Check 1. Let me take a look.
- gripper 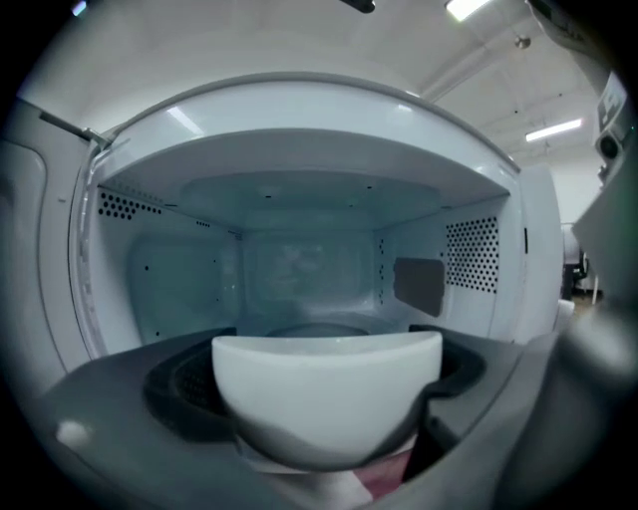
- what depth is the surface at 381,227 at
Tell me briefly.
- 27.3 centimetres from the camera.
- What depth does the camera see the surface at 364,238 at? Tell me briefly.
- The camera is 30.8 centimetres from the surface at 364,238.
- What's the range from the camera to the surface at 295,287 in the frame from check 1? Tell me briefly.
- It's 29.9 centimetres away.
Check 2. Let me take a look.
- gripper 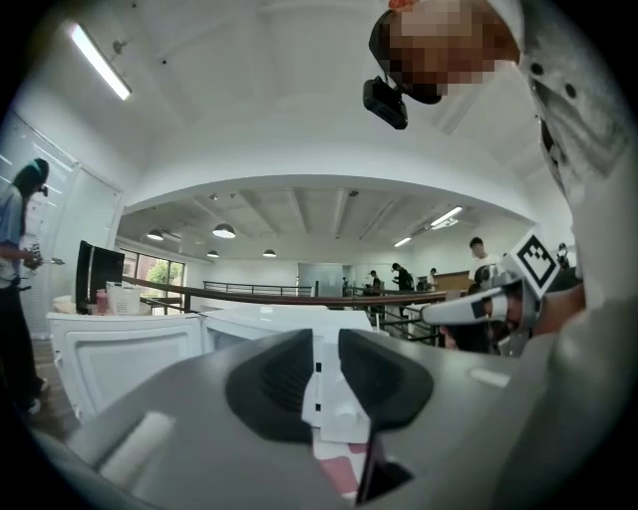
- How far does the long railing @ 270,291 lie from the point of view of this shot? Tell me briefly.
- The depth is 510.8 centimetres.
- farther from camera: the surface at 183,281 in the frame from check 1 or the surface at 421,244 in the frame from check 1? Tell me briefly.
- Looks like the surface at 421,244 in the frame from check 1.
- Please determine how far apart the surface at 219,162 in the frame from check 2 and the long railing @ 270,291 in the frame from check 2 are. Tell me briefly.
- Just about 444.6 centimetres.
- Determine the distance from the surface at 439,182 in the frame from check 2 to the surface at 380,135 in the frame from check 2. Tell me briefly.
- roughly 89.9 centimetres
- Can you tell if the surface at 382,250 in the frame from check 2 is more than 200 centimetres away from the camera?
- Yes.
